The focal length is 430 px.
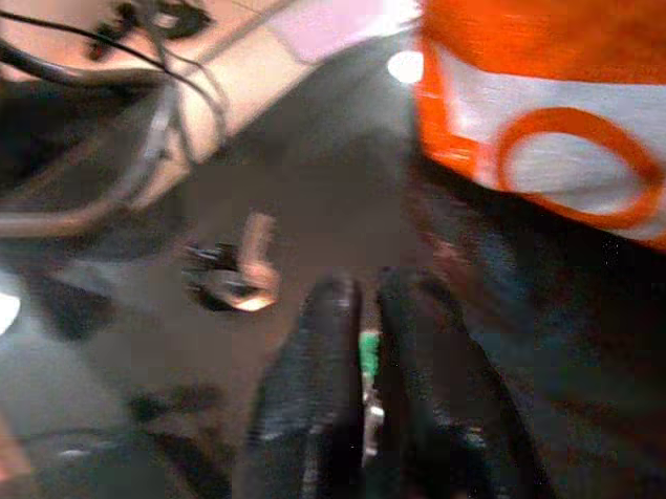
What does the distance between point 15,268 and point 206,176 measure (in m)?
0.104

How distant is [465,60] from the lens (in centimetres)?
16.3

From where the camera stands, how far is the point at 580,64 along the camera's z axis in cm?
12.6

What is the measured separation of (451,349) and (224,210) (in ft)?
0.528

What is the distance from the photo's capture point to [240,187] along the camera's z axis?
0.697 ft

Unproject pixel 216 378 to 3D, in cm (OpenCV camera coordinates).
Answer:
(-4.6, 5.1, 16.5)

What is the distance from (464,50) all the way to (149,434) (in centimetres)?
18.9

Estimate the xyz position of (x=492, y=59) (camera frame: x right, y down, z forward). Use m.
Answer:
(0.058, -0.069, 0.151)

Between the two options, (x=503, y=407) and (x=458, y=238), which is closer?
(x=503, y=407)

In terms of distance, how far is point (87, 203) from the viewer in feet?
0.736

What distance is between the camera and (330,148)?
0.215 m

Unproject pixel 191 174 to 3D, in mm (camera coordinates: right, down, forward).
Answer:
(-75, -40, 223)

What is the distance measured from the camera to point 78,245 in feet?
0.691

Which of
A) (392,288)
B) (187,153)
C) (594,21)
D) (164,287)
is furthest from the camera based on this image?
(187,153)

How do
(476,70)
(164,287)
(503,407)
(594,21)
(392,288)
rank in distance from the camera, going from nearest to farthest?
(503,407) < (392,288) < (594,21) < (476,70) < (164,287)

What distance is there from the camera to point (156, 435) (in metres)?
0.158

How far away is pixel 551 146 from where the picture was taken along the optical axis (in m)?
0.150

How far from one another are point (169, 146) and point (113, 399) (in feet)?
0.451

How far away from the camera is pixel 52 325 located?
18.9cm

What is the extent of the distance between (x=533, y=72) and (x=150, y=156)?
195 mm

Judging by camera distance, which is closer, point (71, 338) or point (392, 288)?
point (392, 288)

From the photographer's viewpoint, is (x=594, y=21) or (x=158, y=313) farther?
(x=158, y=313)

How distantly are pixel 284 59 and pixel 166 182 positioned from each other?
4.15 inches
